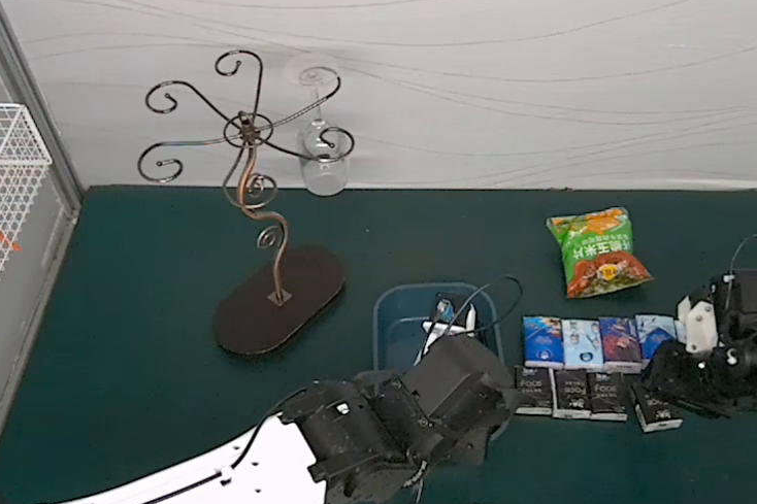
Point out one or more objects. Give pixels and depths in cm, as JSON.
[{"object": "clear glass cup", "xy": [323, 172], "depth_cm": 101.4}, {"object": "metal scroll stand dark base", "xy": [250, 128], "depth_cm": 86.2}, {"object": "green snack bag", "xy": [598, 253], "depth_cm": 109.9}]
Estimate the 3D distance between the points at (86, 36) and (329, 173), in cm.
39.0
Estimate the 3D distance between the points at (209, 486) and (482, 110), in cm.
82.5
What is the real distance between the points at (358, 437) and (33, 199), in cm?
48.2
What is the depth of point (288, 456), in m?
0.501
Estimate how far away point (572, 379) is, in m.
0.989
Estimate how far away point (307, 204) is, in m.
1.011
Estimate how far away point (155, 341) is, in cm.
105.1
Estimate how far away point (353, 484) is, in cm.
50.9
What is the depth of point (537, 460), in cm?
94.7
